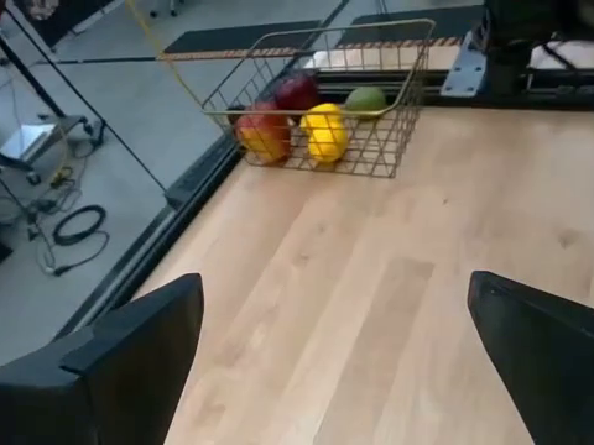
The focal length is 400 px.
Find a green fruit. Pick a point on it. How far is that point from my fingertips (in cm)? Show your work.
Where the fingertips would meet: at (333, 296), depth ≈ 11.0 cm
Green fruit: at (365, 99), depth ≈ 61.0 cm
Forward = object depth − fingertip depth = 61.0 − 11.0 = 50.0 cm
Right of the fingertips ≈ 9.5 cm
Down from the fingertips ≈ -21.3 cm
Total distance = √(forward² + right² + down²) = √(50.0² + 9.5² + (-21.3)²) = 55.2 cm
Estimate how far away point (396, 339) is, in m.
0.39
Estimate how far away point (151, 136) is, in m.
2.67
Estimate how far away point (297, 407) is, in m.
0.37
